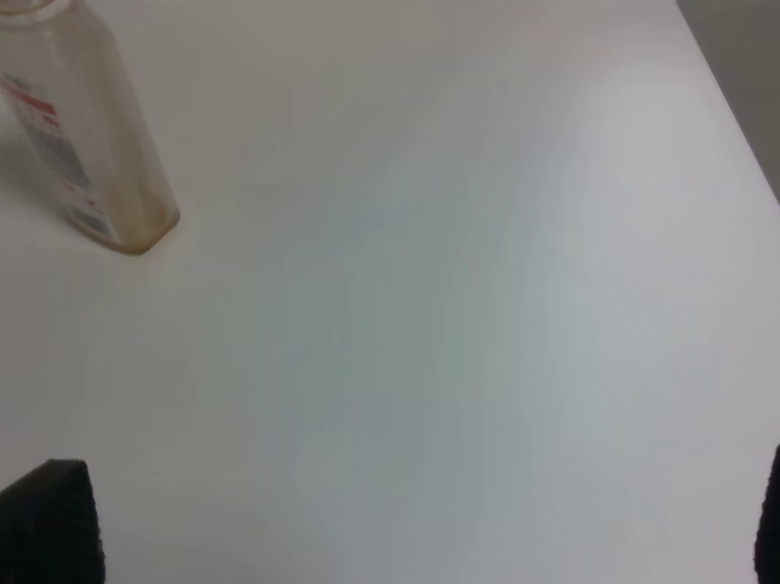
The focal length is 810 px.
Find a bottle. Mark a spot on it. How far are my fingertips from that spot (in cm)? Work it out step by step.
Where the fingertips would meet: at (437, 538), depth ≈ 12.0 cm
Bottle: at (79, 135), depth ≈ 35.9 cm
Ahead = object depth - fingertip depth = 35.9 - 12.0 = 23.9 cm
Right of the fingertips ≈ -14.8 cm
Down from the fingertips ≈ -11.5 cm
Total distance = sqrt(ahead^2 + right^2 + down^2) = sqrt(23.9^2 + (-14.8)^2 + (-11.5)^2) = 30.4 cm
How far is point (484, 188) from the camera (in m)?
0.448
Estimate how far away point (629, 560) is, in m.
0.328
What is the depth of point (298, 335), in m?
0.393
